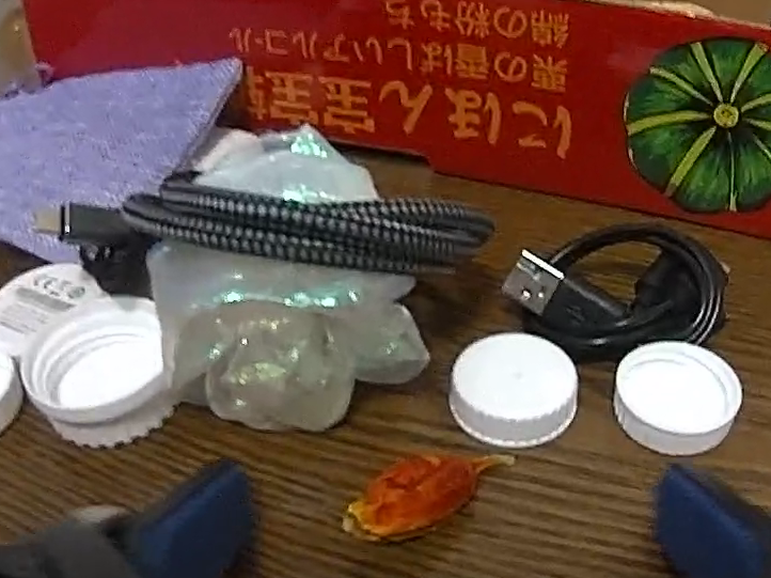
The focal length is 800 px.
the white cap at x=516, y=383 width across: 3 centimeters
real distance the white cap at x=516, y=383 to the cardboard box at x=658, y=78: 11 centimeters
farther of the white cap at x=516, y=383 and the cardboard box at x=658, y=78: the cardboard box
